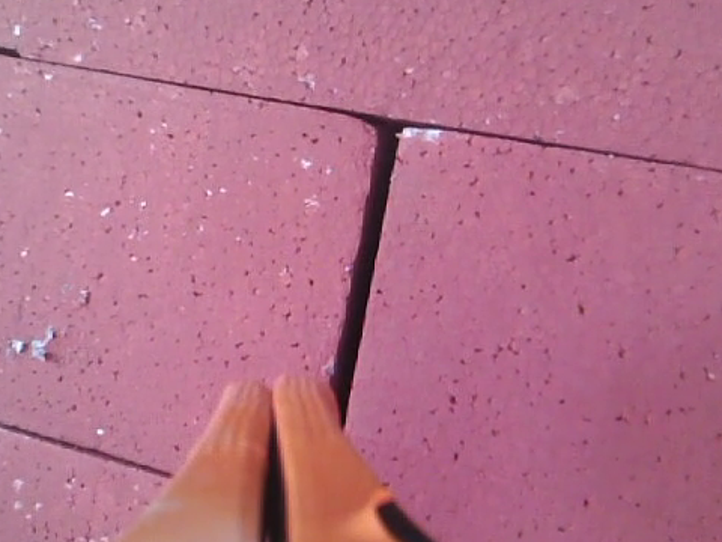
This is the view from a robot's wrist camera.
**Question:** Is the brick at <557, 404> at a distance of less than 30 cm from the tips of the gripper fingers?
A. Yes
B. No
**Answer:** A

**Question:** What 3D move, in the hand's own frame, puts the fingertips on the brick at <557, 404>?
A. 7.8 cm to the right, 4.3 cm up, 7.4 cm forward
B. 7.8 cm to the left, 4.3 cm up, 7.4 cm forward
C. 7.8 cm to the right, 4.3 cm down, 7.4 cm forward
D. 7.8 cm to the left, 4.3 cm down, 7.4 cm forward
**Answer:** C

